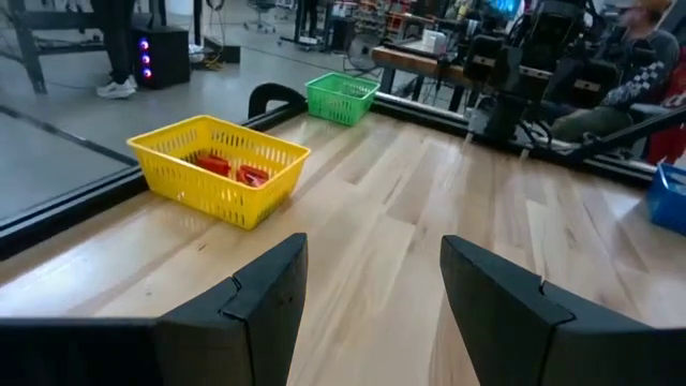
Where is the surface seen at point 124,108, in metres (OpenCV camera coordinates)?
(-1.704, -0.681, 2.658)

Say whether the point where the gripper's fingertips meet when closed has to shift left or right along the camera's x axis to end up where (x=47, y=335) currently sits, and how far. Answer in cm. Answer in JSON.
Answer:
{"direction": "left", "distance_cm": 4.0}

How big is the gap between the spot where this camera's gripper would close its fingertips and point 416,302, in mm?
206

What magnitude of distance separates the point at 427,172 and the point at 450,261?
44.9 centimetres

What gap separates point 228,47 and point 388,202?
13.842 ft

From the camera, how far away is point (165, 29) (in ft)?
10.279

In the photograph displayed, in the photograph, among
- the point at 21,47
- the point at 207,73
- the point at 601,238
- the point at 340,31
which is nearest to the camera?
the point at 601,238

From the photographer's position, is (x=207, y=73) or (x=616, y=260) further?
(x=207, y=73)

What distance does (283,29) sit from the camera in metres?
4.737

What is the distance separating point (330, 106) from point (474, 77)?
9.89 inches

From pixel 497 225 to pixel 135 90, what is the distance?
11.106 ft

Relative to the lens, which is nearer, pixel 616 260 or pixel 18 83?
pixel 616 260

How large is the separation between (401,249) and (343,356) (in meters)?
0.143

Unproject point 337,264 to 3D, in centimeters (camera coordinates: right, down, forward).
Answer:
(-0.8, 6.2, 32.3)

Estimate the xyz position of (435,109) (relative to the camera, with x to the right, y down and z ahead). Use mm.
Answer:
(206, -199, 791)

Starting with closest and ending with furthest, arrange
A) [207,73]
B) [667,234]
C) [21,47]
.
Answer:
[667,234] → [21,47] → [207,73]

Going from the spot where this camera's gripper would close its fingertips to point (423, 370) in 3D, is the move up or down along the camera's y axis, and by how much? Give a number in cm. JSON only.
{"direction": "down", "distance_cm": 10.3}

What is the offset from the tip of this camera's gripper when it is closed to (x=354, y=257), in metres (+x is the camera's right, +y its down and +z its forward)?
(-0.002, 0.039, 0.225)

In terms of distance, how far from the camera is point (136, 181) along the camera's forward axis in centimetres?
35.9

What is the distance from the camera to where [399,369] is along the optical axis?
0.789 ft

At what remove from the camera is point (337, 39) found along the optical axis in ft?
14.183

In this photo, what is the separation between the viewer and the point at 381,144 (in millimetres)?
606

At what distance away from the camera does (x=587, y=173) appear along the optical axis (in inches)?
26.04

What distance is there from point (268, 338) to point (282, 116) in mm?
574

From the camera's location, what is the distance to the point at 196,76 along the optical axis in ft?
11.655

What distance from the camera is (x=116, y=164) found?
6.424 ft

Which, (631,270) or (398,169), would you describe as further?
(398,169)
